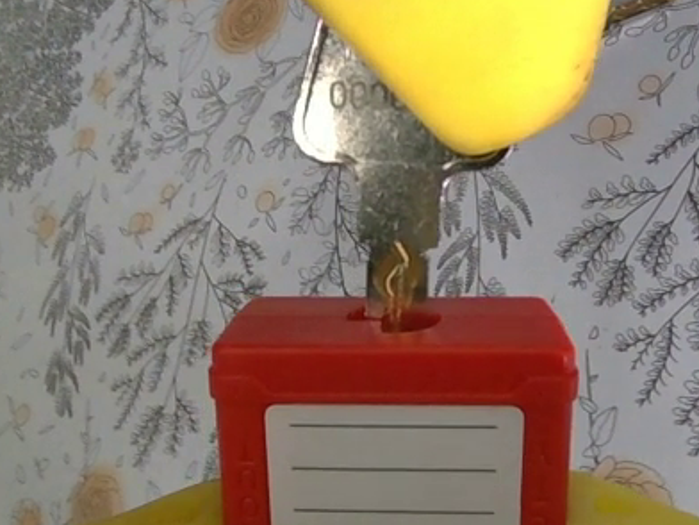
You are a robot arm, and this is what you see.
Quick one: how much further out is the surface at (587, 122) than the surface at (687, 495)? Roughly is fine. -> 4cm
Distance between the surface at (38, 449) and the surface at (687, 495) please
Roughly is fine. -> 26cm
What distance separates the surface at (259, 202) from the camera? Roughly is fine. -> 29cm
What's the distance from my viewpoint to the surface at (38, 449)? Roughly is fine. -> 30cm
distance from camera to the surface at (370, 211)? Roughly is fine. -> 8cm
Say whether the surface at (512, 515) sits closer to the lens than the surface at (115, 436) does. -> yep
